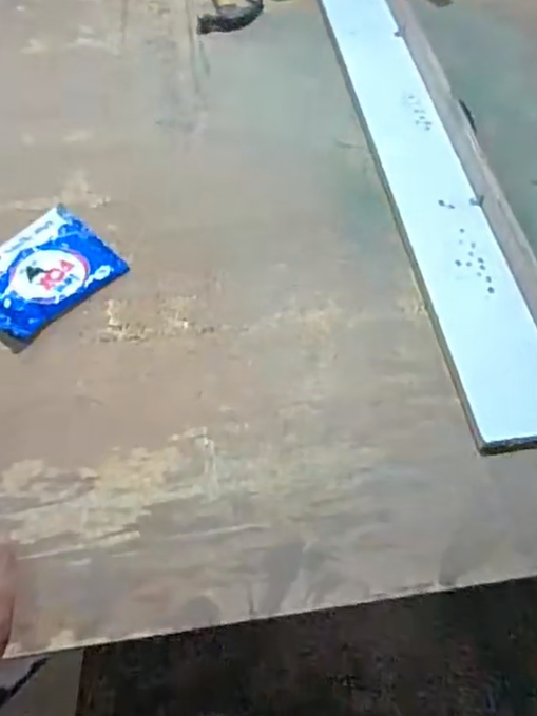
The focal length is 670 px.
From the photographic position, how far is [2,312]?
833 mm

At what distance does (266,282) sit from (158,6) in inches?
25.96

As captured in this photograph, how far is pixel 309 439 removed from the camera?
77.3 centimetres

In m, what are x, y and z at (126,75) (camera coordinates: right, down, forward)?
(-0.240, -0.482, 1.087)

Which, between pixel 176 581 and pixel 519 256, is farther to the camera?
pixel 519 256

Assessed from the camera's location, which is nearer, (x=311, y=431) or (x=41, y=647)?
(x=41, y=647)

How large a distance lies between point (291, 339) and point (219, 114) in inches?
17.51

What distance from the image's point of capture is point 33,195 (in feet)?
3.118

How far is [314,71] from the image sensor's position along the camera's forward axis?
1.117 metres

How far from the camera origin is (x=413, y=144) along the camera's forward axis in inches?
39.98

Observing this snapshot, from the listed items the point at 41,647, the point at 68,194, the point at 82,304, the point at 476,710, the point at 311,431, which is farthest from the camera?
the point at 476,710

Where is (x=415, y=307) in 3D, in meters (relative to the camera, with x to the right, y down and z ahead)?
(0.194, -0.071, 0.873)

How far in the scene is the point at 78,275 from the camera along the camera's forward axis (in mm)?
861

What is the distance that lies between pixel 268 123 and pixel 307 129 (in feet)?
0.213

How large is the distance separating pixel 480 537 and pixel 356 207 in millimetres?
486

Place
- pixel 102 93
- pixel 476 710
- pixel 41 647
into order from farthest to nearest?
pixel 476 710, pixel 102 93, pixel 41 647

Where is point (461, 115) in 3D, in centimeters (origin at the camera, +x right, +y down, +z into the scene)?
(30.6, -38.7, 101.4)

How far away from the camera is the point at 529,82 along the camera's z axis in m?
1.080

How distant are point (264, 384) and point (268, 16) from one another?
770 mm

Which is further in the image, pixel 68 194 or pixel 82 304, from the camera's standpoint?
pixel 68 194

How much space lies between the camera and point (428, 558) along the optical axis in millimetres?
711

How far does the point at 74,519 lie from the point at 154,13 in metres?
0.932

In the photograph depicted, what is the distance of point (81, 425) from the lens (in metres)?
0.776
